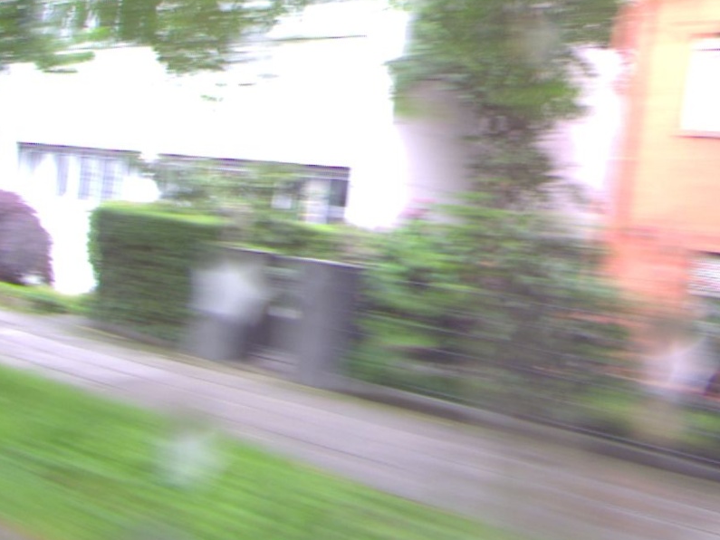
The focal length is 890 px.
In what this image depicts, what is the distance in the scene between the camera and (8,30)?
347 inches

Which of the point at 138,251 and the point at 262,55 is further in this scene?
the point at 138,251

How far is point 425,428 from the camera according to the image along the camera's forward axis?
8336 mm

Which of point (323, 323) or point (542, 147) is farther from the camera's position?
point (542, 147)

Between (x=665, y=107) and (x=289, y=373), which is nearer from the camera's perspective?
(x=289, y=373)

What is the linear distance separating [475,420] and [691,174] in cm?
571

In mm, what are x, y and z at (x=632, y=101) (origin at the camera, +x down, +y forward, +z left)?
(-2374, 12626, -3967)

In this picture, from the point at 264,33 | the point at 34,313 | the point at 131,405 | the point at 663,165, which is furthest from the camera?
the point at 34,313

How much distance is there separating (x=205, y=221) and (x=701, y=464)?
7206 millimetres

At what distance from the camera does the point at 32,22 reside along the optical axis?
8.96 metres

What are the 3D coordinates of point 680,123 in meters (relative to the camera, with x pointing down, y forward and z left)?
(-2.01, 12.17, -4.54)

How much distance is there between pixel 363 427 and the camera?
8.23m

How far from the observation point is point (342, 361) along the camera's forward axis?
9690 millimetres

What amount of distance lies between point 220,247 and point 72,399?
4.10 metres

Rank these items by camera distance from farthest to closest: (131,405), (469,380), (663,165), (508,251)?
(663,165) → (469,380) → (131,405) → (508,251)

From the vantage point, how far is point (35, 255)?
1834cm

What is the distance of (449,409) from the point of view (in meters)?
8.66

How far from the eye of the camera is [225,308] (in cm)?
1113

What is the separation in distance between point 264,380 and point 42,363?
2.40 metres

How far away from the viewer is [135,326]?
1259cm

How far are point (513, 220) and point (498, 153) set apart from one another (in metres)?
0.28

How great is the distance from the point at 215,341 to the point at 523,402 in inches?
314

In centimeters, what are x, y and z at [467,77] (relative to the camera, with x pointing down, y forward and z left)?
(-78, 374, -46)
